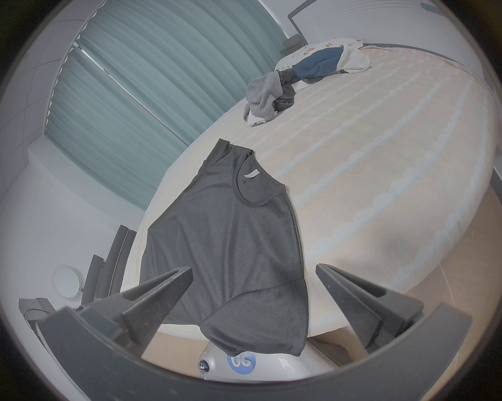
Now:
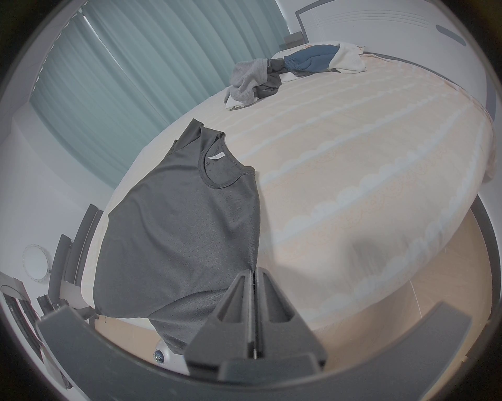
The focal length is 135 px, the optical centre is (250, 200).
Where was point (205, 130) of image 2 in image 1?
[233, 148]
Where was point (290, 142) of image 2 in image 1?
[322, 156]
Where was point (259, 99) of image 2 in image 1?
[278, 112]
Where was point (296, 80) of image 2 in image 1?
[309, 88]
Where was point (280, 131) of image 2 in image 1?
[310, 145]
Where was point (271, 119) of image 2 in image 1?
[297, 133]
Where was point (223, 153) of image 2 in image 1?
[257, 171]
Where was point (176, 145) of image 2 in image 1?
[205, 164]
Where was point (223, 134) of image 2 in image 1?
[252, 151]
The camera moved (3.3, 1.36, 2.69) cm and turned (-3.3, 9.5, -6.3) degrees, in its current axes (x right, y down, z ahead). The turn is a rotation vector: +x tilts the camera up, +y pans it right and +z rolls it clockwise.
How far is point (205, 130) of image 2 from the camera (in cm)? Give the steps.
In image 1: (233, 148)
Lens distortion: too large to triangulate
Estimated depth ≈ 33.5 cm
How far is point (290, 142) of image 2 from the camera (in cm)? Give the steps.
In image 1: (322, 156)
Lens distortion: too large to triangulate
Estimated depth ≈ 19.2 cm
